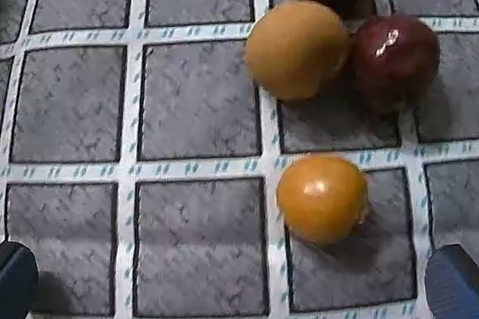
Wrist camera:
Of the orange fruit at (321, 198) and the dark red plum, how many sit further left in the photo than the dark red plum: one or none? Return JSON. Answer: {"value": "one"}
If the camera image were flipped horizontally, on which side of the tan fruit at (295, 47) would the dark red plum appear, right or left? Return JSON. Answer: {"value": "left"}
